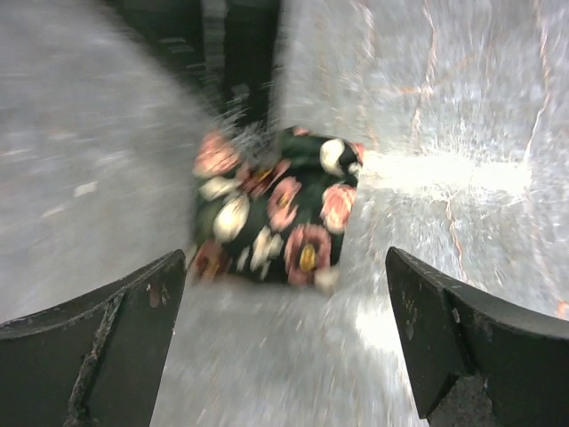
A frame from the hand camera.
More than 20 cm between the camera and pixel (x=536, y=323)? True or false?
Answer: False.
More than 9 cm between the camera and pixel (x=38, y=192)? True or false?
Answer: True.
More than 5 cm between the camera and pixel (x=449, y=345)? True or false?
Answer: True.
More than 23 cm between the camera and pixel (x=431, y=391)? True or false?
Answer: False.
More than 10 cm between the camera and pixel (x=356, y=236)? True or false?
Answer: True.
More than 12 cm between the camera and pixel (x=125, y=168)? True or false?
Answer: True.
